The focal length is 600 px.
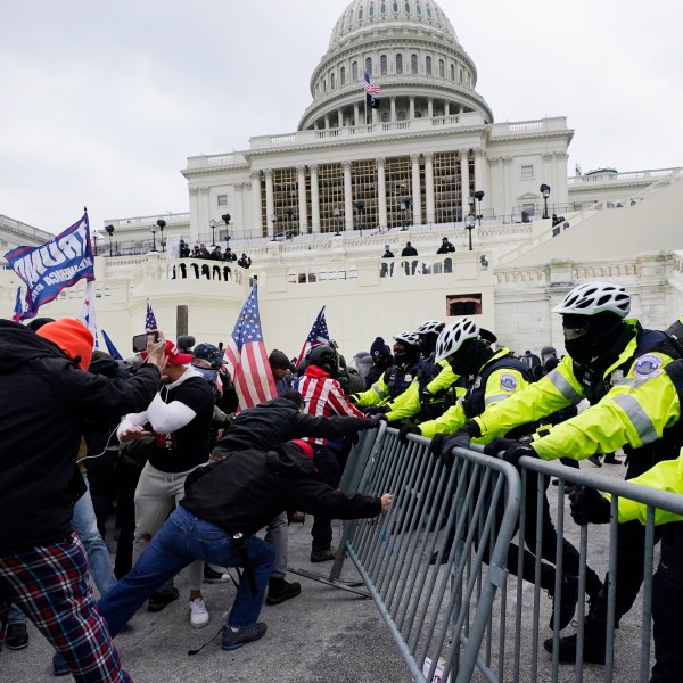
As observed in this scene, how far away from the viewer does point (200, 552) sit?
3.43 meters

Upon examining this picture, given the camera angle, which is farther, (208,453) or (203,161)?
(203,161)

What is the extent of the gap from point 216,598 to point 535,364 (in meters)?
7.97

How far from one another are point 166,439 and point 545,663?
111 inches

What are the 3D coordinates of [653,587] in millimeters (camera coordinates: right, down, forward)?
(1158, 913, 2205)

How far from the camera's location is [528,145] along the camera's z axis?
205ft

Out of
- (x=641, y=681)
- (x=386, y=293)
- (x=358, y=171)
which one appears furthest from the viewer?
(x=358, y=171)

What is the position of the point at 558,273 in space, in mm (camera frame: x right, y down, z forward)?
(6382, -1993, 17516)

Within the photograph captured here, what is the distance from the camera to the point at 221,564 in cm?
350

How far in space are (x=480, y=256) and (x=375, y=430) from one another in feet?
48.3

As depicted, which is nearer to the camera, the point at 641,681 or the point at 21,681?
the point at 641,681

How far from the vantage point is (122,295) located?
800 inches

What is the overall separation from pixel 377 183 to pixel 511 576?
59783mm

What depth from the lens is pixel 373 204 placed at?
204ft

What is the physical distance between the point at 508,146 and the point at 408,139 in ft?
37.4

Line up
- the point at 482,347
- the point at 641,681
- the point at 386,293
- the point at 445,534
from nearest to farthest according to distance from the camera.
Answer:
the point at 641,681
the point at 445,534
the point at 482,347
the point at 386,293

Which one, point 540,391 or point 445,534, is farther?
point 540,391

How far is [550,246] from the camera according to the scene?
2105cm

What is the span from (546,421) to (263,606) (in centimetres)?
437

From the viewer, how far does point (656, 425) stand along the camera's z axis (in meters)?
2.51

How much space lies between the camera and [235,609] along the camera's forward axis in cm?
371

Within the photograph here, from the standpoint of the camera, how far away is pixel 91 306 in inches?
295

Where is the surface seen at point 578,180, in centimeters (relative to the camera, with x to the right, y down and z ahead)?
(2781, -1888, 6975)
